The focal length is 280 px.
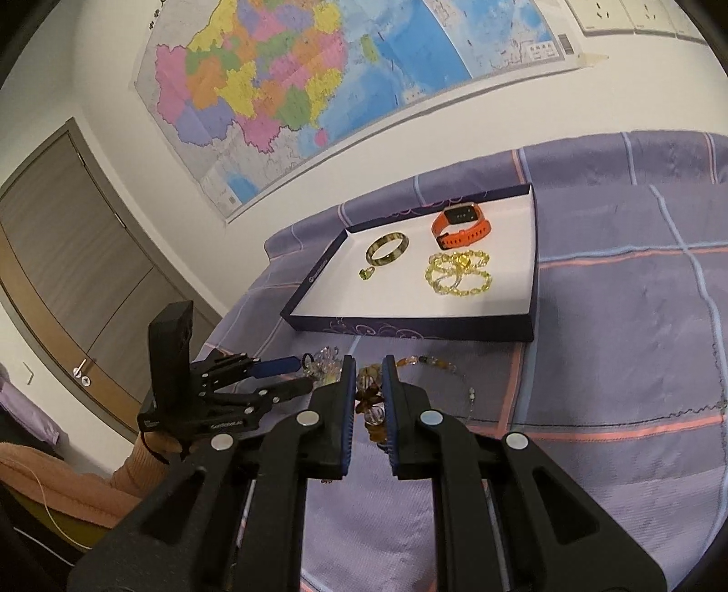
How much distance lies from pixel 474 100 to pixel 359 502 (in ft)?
1.491

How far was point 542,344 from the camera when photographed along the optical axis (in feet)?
0.555

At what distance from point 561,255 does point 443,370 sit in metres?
0.151

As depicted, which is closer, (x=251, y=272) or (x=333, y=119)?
(x=333, y=119)

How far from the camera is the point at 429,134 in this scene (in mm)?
361

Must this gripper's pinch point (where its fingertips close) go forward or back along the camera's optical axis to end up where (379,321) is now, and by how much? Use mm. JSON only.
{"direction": "forward", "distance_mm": 116}

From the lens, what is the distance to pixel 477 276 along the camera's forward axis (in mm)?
254

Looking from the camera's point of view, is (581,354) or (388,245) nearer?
(581,354)

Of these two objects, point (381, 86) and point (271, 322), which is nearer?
point (381, 86)

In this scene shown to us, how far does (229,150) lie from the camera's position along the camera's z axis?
553mm

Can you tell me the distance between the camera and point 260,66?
0.351 m

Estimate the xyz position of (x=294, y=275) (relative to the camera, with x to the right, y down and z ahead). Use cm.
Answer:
(-13.3, -3.3, 50.1)

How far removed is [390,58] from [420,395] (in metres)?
0.412

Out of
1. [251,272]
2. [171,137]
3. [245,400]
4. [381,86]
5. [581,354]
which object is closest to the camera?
[581,354]

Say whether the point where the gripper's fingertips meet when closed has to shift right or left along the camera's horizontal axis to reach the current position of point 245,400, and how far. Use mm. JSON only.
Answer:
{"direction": "left", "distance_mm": 106}

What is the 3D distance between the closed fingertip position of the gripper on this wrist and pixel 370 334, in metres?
0.146

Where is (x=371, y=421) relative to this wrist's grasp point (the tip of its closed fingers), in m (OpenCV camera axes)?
(0.001, 0.017, -0.020)

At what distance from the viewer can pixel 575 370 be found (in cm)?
14.0

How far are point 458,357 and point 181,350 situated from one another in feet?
0.755

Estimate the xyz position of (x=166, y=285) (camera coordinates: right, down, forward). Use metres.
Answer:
(-1.097, -0.044, 1.244)

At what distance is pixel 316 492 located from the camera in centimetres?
17.6

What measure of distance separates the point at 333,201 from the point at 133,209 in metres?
1.332

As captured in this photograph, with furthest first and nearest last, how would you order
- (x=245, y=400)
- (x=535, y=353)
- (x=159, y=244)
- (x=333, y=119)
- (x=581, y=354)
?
(x=159, y=244), (x=333, y=119), (x=245, y=400), (x=535, y=353), (x=581, y=354)

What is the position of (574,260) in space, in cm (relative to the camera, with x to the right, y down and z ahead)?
(18.3, -2.9, 19.6)

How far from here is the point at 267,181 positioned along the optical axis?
1.917 feet

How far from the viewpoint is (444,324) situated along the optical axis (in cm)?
20.4

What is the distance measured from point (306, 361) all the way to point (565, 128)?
1.459 feet
